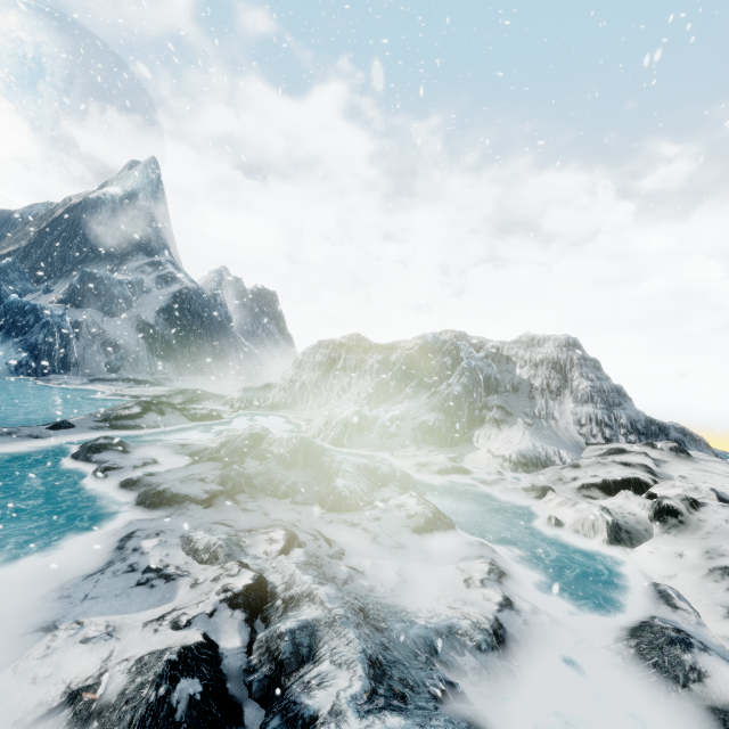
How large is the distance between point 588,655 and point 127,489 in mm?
8189

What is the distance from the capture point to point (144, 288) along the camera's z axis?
42438mm

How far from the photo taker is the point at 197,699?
108 inches

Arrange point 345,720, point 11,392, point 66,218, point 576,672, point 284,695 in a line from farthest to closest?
point 66,218 > point 11,392 > point 576,672 > point 284,695 > point 345,720

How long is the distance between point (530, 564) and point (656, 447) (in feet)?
31.1

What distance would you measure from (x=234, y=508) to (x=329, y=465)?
2.34m

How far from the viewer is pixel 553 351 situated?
18.3 m

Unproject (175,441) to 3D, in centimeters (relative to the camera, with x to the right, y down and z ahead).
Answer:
(-615, 251, 1190)

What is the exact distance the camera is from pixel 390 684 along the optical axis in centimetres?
317

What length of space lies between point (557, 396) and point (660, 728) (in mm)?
14651

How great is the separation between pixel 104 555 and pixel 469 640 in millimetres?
4993

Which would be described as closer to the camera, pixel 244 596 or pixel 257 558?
pixel 244 596

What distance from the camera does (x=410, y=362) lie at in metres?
19.4

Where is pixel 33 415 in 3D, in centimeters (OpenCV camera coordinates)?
(-1374, 210, 1513)

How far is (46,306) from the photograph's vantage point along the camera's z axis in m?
31.2

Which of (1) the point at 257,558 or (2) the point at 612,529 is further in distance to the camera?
(2) the point at 612,529

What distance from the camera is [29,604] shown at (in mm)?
4137

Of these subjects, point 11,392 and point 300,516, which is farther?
point 11,392

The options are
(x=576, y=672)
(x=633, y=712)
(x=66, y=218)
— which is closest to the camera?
(x=633, y=712)

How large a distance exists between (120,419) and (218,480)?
26.6 ft

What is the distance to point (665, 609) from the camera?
5078 millimetres

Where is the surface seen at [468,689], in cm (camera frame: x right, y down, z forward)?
(102, 318, 357)

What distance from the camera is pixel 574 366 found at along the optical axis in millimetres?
17438
